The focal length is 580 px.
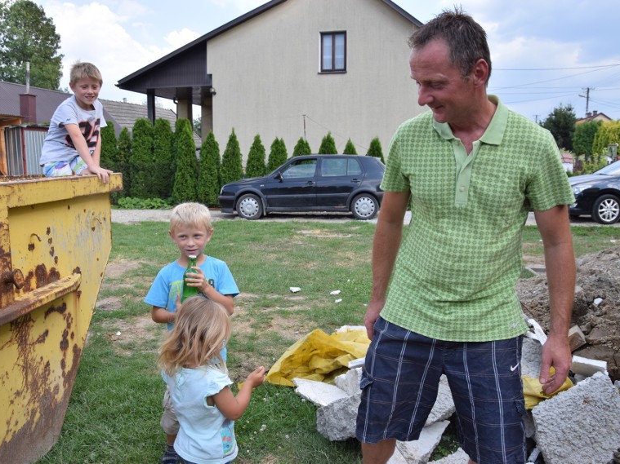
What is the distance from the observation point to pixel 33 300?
233cm

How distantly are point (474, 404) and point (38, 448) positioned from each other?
1.97 m

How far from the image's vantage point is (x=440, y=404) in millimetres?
3106

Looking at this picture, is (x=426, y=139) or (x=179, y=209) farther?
(x=179, y=209)

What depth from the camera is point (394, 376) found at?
207 cm

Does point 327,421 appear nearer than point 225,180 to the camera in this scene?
Yes

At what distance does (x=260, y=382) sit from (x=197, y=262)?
70 cm

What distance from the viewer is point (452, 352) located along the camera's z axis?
2029 millimetres

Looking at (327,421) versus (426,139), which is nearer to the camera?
(426,139)

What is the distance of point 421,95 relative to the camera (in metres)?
1.99

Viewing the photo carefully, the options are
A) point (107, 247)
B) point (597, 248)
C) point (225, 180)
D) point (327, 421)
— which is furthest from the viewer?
point (225, 180)

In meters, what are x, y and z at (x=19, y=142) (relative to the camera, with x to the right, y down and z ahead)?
(-10.03, -3.10, 19.89)

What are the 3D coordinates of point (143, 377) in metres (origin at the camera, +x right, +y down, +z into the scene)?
(-1.13, 0.99, 3.92)

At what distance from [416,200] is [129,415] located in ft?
7.48

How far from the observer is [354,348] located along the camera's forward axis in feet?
12.6

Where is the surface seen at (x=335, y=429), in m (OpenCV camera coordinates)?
(0.13, 1.04, 3.05)

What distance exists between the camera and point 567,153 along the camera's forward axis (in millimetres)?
36480

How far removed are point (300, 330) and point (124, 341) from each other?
4.84 feet

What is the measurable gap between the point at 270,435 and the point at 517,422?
163 centimetres

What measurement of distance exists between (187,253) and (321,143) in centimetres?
1593

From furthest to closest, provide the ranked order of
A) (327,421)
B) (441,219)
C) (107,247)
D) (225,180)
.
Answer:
(225,180)
(107,247)
(327,421)
(441,219)

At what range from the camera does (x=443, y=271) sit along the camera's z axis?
6.57 feet

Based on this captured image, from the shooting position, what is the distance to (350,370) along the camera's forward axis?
134 inches
